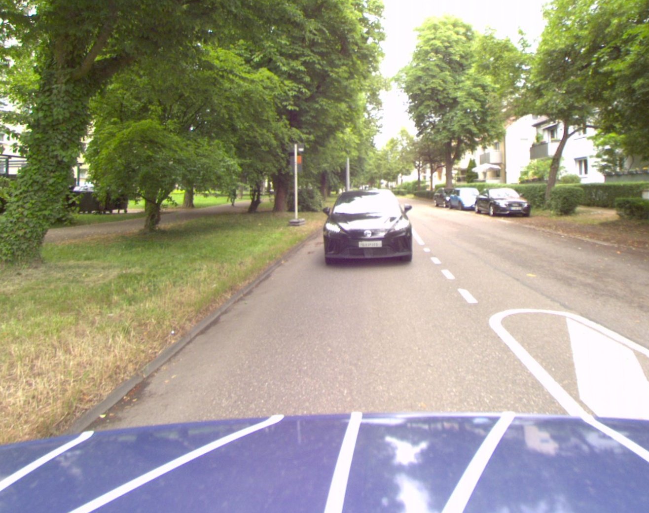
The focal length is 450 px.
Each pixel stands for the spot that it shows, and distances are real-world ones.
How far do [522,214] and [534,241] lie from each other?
350 inches

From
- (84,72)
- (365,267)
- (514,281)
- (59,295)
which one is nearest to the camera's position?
(84,72)

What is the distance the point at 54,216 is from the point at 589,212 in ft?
69.5

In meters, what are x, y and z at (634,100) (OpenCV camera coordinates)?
(7.17, -3.54, 9.37)

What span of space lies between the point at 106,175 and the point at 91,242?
11.4ft

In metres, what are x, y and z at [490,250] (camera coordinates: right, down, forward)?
(4.20, -0.17, 10.97)

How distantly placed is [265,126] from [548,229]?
413 inches

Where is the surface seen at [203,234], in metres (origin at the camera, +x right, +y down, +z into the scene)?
(-3.84, -0.81, 14.99)

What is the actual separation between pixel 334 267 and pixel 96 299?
440 centimetres

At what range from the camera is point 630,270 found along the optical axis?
26.7 ft

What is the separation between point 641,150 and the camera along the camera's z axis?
49.9 feet

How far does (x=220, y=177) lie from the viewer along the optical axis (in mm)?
10841

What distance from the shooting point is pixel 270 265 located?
30.8ft

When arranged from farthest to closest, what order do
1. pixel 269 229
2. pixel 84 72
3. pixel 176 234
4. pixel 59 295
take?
pixel 269 229
pixel 176 234
pixel 59 295
pixel 84 72

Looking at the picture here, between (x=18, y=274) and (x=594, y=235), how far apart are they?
568 inches

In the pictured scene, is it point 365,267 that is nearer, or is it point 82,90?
point 82,90

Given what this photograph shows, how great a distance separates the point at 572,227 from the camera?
15876 millimetres

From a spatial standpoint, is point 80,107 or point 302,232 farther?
point 302,232

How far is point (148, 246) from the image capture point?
11400 millimetres

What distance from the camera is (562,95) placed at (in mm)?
11811

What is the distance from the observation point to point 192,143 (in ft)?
38.7

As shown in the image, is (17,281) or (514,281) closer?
(17,281)

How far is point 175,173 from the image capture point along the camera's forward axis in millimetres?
10190
